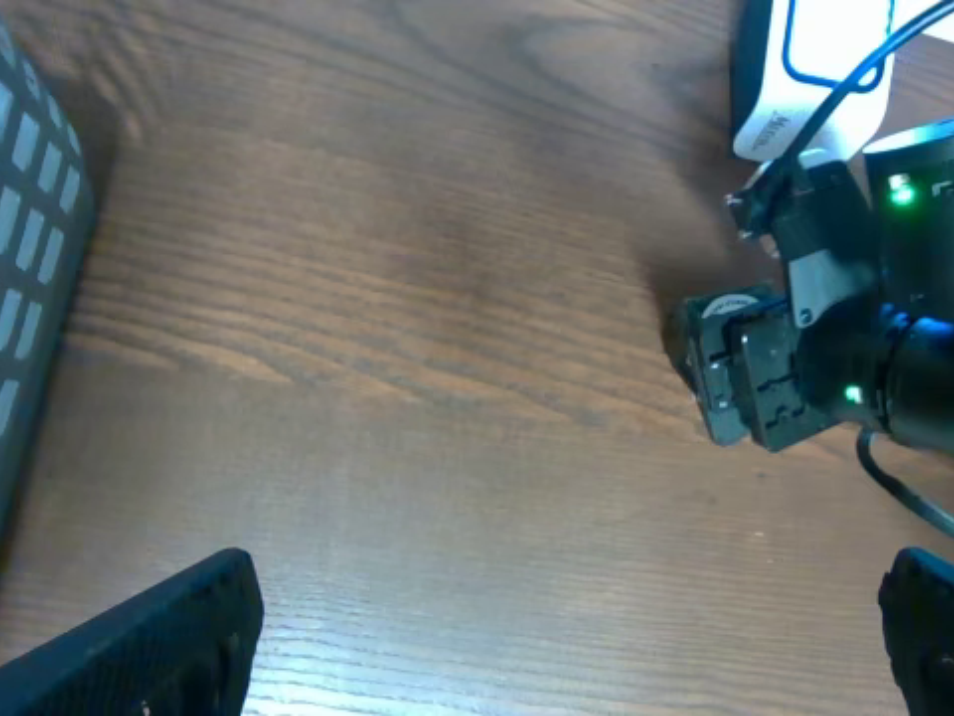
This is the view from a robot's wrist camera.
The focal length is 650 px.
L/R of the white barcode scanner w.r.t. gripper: right
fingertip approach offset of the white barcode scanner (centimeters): 37.5
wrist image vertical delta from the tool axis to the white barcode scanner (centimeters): up 7.6
